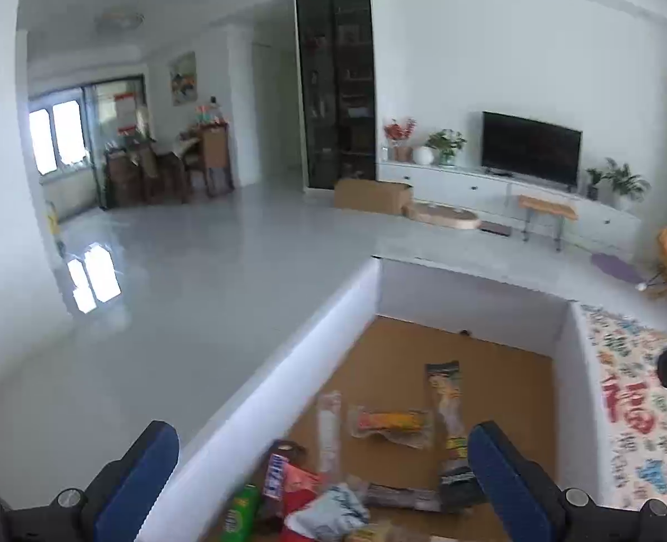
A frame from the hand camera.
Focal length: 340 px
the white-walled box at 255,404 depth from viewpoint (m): 0.255
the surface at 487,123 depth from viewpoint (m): 2.456
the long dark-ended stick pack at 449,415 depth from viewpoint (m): 0.334
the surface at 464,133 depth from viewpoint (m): 2.608
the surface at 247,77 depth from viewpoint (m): 3.538
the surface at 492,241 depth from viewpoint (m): 2.250
